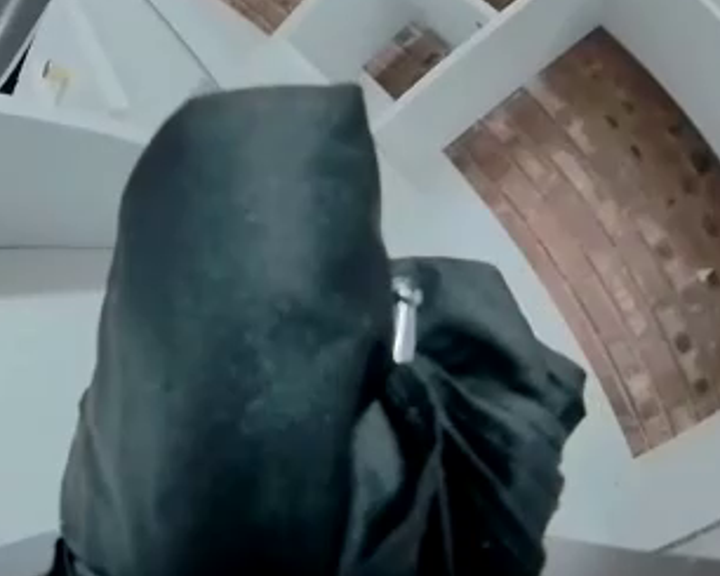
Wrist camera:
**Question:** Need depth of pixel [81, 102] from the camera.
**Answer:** Measured from the camera, pixel [81, 102] is 21.8 centimetres away.

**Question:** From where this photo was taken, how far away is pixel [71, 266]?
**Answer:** From the lens, pixel [71, 266] is about 14.6 centimetres away.

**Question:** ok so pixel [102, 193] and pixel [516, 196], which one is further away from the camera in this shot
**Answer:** Of pixel [102, 193] and pixel [516, 196], the camera is farther from pixel [516, 196].

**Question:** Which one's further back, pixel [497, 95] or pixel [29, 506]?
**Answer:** Looking at pixel [497, 95] and pixel [29, 506], the one further back is pixel [497, 95].

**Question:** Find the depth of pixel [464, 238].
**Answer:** Pixel [464, 238] lies at roughly 65.2 centimetres from the camera.

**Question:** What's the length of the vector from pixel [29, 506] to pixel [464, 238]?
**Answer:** The Euclidean distance from pixel [29, 506] to pixel [464, 238] measures 67.2 centimetres.

